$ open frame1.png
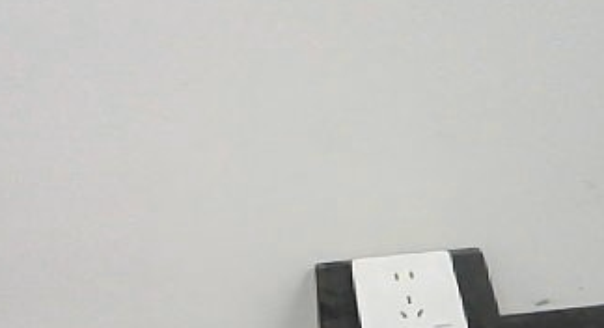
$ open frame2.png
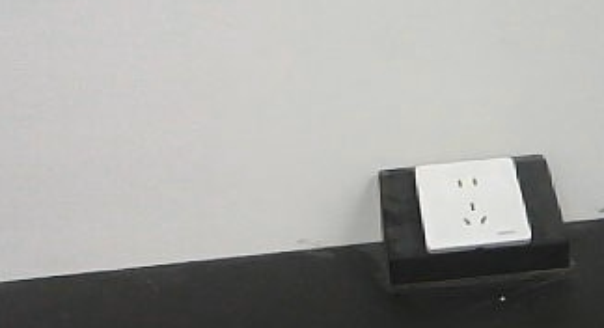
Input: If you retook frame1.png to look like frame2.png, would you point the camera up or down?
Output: down
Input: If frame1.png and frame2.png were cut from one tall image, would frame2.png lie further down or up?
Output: down
